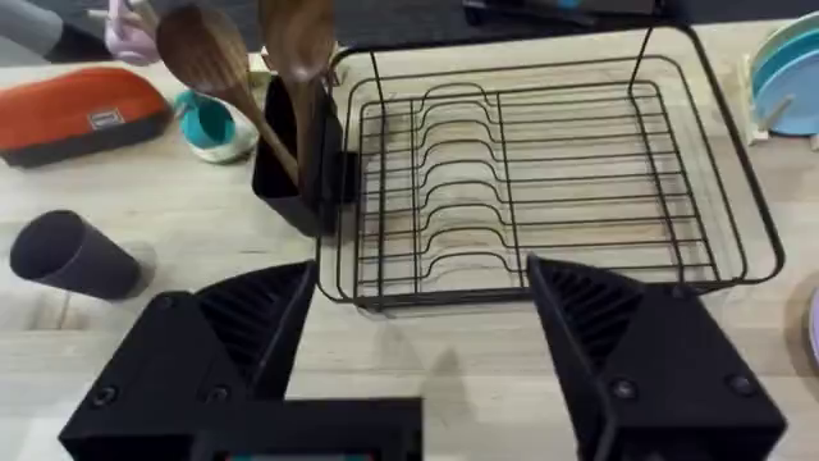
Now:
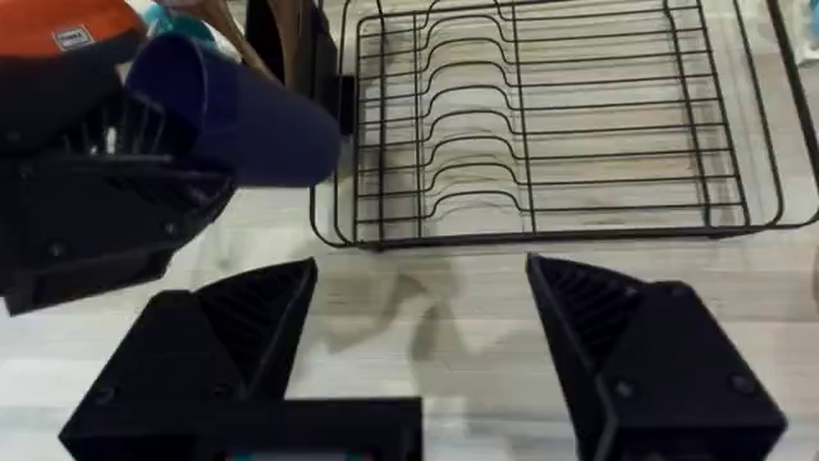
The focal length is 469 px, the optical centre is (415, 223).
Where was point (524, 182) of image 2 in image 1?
[511, 245]
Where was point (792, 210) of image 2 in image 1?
[755, 269]
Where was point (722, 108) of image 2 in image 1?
[686, 180]
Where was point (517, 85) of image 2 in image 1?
[503, 160]
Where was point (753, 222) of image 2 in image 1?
[722, 278]
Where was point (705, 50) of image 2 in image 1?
[667, 131]
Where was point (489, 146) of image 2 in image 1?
[479, 213]
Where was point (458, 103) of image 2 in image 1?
[451, 175]
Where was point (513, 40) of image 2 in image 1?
[499, 122]
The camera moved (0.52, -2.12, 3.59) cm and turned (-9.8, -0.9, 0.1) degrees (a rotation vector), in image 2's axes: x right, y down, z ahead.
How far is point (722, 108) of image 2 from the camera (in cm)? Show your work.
Match in image 1: (686, 180)
Lens distortion: small
With the camera's turn undone = (686, 180) rotated by (9.8, 0.9, -0.1) degrees = (705, 96)
Disparity in x = 705 − 722 = -17 px
Pixels from centre = 705 − 415 = 290 px
Depth = (focal length × move right − pixels from centre × move ahead) ÷ disparity = (469 × 0.52 − 290 × 3.59) ÷ (-17) = (243.88 − 1041.1) ÷ (-17) = -797.22 ÷ (-17) = 46.9 cm
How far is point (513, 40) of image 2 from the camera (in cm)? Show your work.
Match in image 1: (499, 122)
Lens distortion: small
With the camera's turn undone = (499, 122) rotated by (9.8, 0.9, -0.1) degrees = (511, 33)
Disparity in y = 33 − 40 = -7 px, too small to triangulate
Depth ≈ 51.6 cm
